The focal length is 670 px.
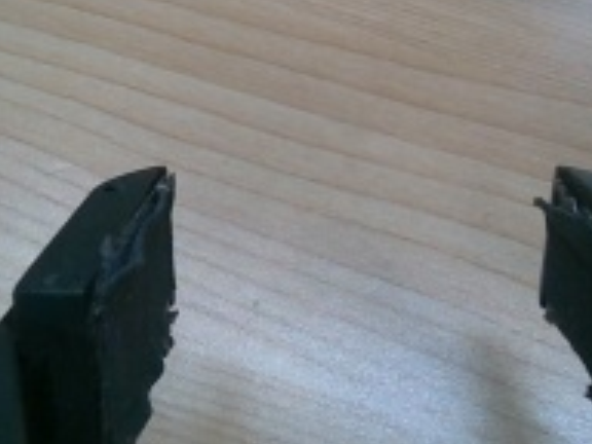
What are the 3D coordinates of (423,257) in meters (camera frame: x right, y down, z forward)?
(0.026, 0.007, 0.138)

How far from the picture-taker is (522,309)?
131 millimetres

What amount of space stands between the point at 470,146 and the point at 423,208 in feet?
0.064

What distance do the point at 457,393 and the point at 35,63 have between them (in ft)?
0.432

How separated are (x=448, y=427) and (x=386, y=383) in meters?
0.013

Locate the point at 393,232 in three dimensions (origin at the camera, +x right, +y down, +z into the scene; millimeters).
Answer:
(20, 2, 141)

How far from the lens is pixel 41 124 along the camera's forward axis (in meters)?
0.163

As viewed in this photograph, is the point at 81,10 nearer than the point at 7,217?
No

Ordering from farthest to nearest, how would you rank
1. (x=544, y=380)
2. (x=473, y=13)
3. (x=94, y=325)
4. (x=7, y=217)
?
(x=473, y=13)
(x=7, y=217)
(x=544, y=380)
(x=94, y=325)

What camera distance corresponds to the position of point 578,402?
122mm

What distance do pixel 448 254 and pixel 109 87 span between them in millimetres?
93

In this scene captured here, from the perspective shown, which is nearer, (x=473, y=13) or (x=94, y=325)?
(x=94, y=325)

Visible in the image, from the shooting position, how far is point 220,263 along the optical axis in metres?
0.141

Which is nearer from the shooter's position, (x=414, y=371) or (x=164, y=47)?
(x=414, y=371)

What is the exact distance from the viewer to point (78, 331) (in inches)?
2.65

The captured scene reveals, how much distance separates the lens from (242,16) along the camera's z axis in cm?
17.6

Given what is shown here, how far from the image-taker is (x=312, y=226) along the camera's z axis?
143mm

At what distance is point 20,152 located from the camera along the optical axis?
0.159 m

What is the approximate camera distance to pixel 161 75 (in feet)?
0.552

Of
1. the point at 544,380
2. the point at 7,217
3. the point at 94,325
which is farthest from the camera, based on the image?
the point at 7,217

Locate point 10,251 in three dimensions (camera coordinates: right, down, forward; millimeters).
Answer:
(-62, 6, 146)

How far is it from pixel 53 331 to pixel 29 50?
0.131m

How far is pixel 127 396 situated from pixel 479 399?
0.071 meters
